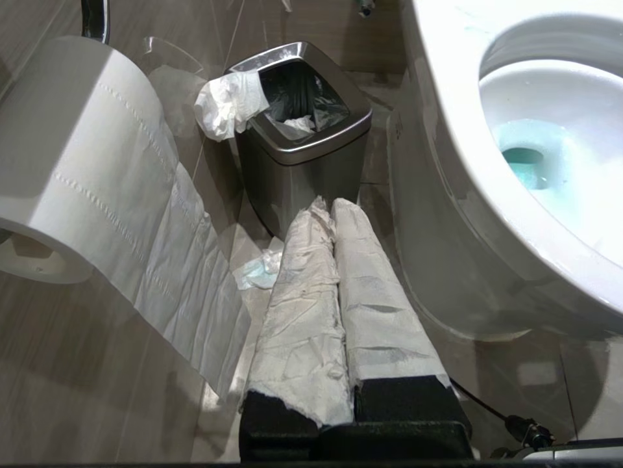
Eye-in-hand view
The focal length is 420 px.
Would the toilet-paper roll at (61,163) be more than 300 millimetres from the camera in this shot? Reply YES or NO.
NO.
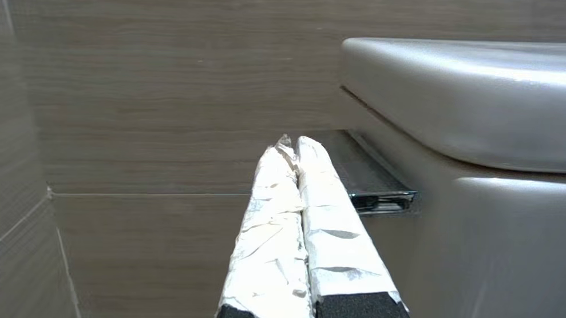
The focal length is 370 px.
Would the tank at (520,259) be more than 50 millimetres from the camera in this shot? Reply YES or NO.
YES.
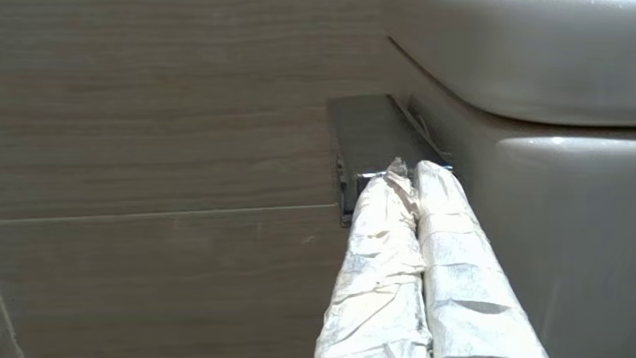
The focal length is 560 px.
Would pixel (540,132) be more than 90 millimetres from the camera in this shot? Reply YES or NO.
YES.
